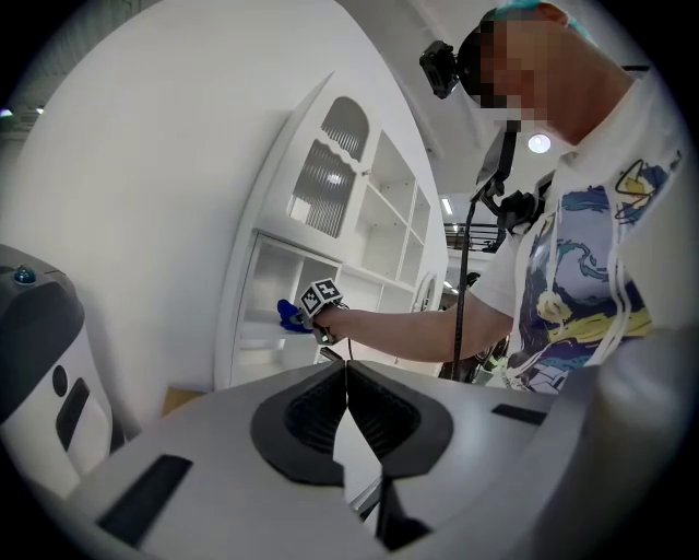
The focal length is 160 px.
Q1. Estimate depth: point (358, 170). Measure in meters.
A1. About 0.50 m

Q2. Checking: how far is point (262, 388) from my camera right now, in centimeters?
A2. About 7 cm

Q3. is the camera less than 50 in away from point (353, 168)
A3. Yes

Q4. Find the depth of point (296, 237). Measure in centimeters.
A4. About 40 cm

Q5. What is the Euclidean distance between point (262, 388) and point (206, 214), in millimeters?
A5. About 556 mm

